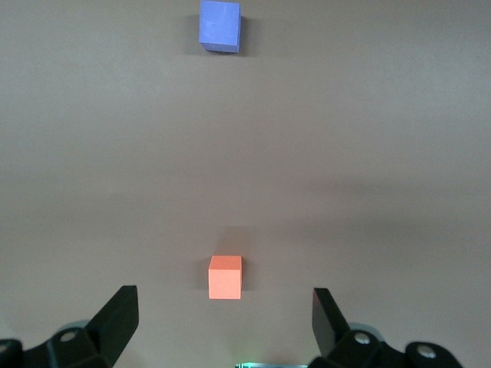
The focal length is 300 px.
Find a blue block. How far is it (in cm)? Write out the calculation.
Location: (219, 17)
Edges: (200, 25), (239, 27)
Size in the image = sqrt((239 - 200)^2 + (27 - 25)^2) = 39 px
Physical size ≈ 6.1 cm
Depth = focal length * physical size / size in the image = 300 * 6.1 / 39 = 46.9 cm
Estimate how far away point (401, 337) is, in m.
0.657
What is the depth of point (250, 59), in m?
0.521
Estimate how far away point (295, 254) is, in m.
0.611
